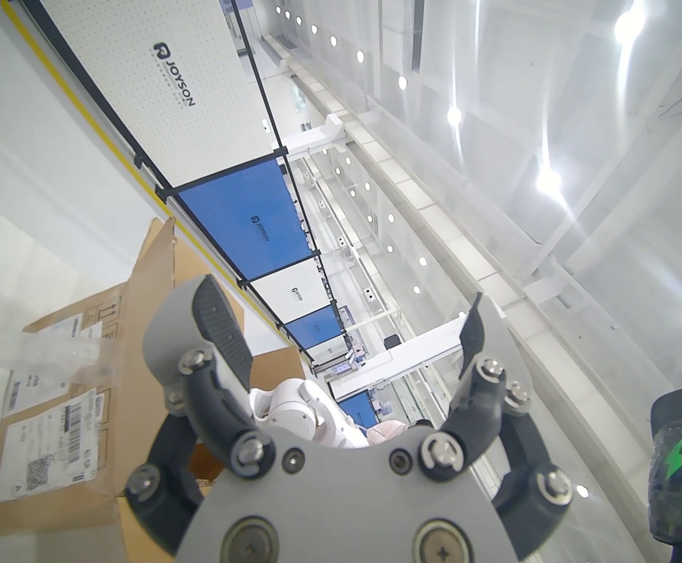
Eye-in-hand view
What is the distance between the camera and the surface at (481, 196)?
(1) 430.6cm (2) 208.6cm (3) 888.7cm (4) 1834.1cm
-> 3
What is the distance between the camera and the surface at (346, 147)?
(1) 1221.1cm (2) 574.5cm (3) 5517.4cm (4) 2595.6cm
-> 1
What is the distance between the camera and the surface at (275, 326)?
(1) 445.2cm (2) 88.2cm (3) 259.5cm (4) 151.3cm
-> 1
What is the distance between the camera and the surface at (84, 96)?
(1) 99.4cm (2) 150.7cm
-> 2
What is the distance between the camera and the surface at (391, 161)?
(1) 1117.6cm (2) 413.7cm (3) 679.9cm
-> 1
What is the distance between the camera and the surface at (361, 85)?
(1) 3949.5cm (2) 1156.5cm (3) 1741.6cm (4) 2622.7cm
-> 2
